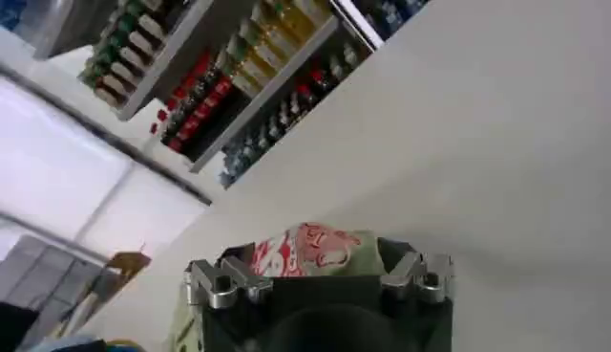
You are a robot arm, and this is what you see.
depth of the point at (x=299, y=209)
37.9cm.

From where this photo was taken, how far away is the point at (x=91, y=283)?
259.3cm, roughly.

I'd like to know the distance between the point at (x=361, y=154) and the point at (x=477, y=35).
About 16.2cm.

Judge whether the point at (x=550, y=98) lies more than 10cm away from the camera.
yes

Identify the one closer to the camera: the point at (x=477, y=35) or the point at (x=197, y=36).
The point at (x=477, y=35) is the nearer one.

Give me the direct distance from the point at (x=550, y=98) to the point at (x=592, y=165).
~6.3cm

